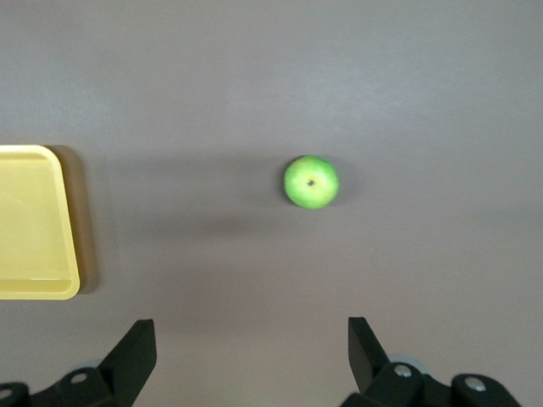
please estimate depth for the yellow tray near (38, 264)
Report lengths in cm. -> 57.3 cm
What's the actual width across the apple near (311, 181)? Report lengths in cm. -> 7.9 cm
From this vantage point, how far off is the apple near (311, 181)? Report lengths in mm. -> 447 mm
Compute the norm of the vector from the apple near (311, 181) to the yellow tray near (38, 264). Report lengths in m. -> 0.502 m
